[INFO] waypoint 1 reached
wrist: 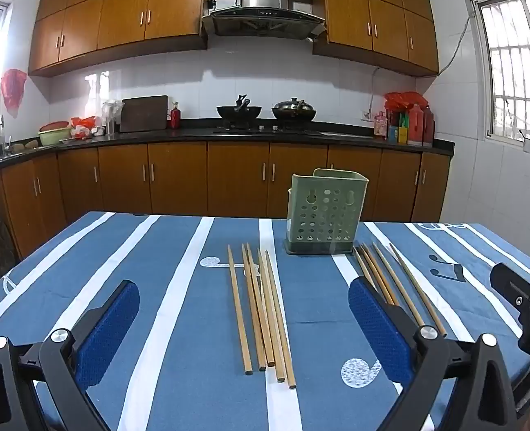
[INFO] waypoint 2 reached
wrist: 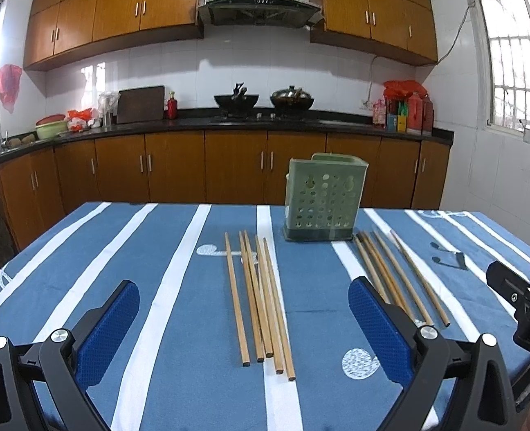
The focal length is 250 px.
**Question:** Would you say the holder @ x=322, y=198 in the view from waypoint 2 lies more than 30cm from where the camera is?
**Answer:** yes

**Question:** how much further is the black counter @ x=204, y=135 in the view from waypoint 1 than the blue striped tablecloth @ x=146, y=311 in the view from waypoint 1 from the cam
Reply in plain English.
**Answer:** Depth difference is 119.0cm.

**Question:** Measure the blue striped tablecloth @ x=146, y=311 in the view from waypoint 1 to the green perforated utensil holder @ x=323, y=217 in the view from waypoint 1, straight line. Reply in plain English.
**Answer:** Estimated: 31.3cm.

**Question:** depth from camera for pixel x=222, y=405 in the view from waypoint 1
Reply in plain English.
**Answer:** I'd estimate 17.6cm.

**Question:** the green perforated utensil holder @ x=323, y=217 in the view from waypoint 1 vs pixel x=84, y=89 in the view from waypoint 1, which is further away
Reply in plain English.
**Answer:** Pixel x=84, y=89 in the view from waypoint 1 lies farther out.

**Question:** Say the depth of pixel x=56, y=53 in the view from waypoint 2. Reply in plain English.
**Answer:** Its depth is about 114.7cm.

